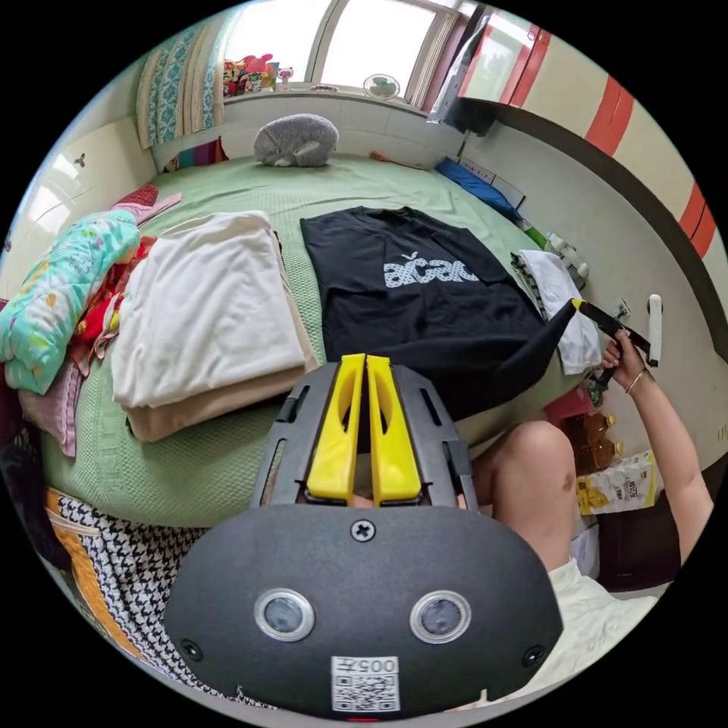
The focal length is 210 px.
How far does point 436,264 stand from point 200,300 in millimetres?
572

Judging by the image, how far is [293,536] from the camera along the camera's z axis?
0.045 m

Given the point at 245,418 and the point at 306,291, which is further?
the point at 306,291

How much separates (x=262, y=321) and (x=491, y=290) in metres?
0.600

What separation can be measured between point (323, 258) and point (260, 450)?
42.4 centimetres

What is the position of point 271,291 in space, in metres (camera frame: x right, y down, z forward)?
(-0.161, -0.126, 0.320)

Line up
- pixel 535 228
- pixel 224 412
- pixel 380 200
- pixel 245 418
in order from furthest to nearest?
pixel 535 228 → pixel 380 200 → pixel 245 418 → pixel 224 412

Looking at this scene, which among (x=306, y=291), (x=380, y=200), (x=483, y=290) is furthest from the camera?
(x=380, y=200)

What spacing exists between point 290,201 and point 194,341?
670mm

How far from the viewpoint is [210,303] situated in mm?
257

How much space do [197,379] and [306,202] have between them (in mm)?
704

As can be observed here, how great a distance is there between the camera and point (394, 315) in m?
0.443

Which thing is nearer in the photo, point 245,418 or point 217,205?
point 245,418

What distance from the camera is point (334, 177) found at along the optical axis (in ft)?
2.700

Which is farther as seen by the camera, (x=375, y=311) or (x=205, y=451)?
(x=375, y=311)

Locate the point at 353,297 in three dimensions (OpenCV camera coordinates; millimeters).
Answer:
(-31, -147, 434)

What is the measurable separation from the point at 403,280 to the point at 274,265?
0.300 m

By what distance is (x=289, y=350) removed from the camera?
302mm

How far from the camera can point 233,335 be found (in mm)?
271

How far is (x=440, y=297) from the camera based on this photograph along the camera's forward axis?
490 millimetres

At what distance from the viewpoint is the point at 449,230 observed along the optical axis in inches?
25.93

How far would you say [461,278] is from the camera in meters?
0.542

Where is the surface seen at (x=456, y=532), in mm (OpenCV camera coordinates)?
(25, 47, 46)
